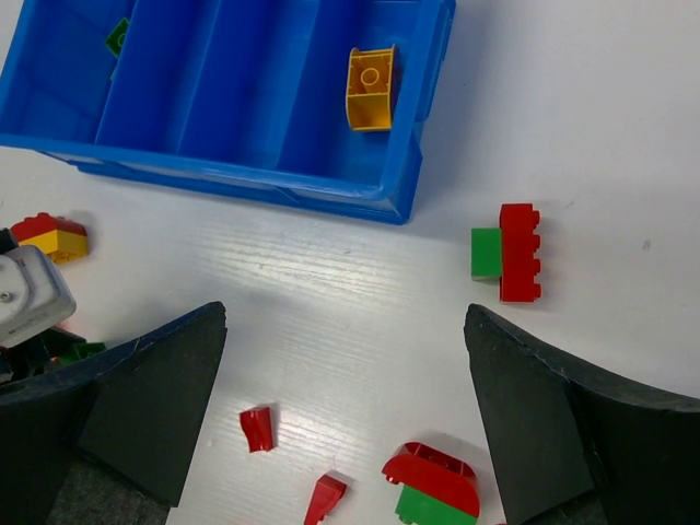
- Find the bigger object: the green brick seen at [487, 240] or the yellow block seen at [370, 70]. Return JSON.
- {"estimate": "yellow block"}
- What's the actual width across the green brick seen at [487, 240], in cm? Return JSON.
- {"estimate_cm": 1.8}
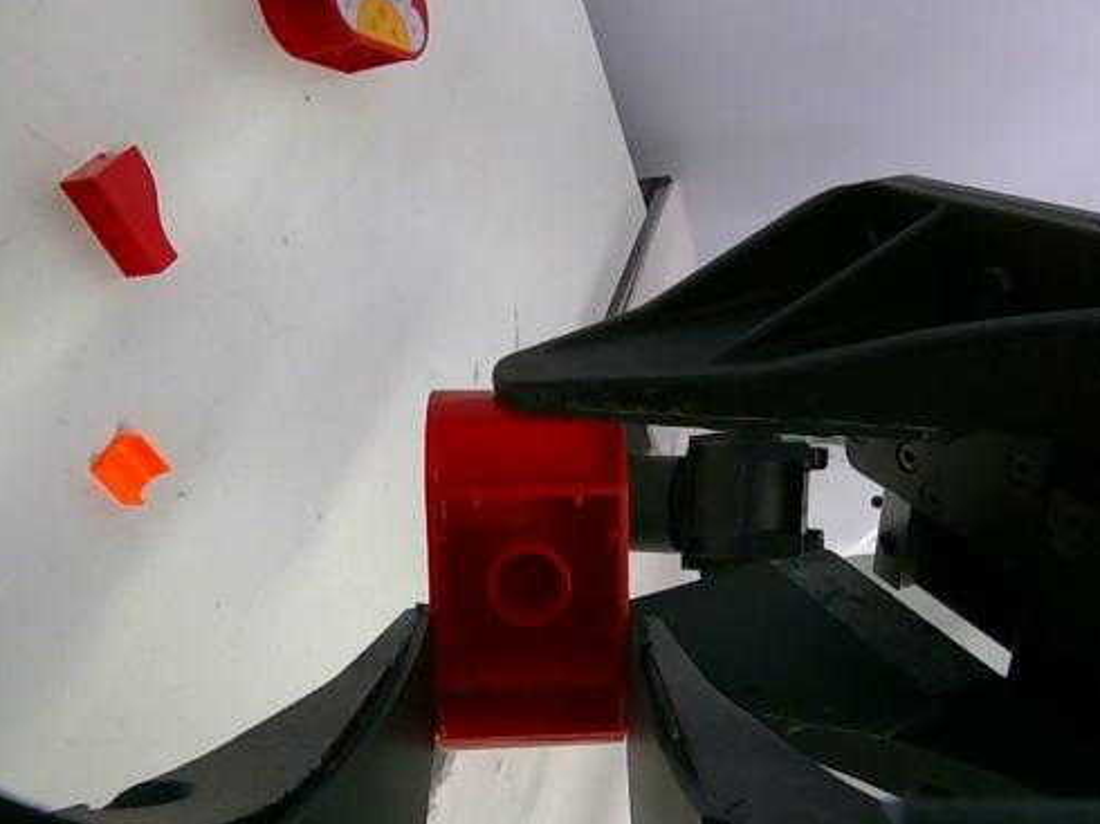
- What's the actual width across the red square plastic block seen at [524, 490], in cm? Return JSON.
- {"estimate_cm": 3.1}
